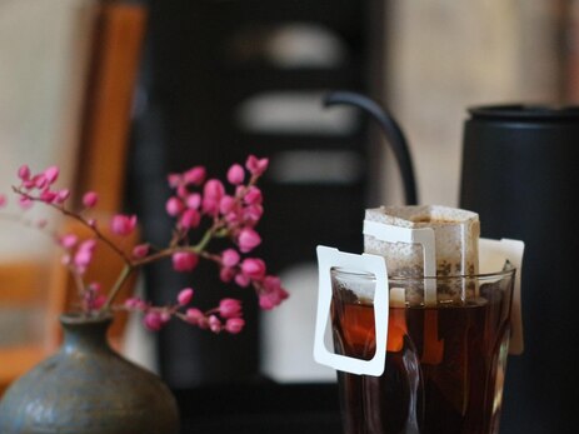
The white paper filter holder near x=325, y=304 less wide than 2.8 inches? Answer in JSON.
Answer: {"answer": true}
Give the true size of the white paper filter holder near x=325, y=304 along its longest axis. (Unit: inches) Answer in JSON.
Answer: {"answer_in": 2.2}
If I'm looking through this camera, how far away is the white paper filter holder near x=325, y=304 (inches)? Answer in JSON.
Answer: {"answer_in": 37.0}
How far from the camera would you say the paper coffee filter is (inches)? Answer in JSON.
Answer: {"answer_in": 35.4}
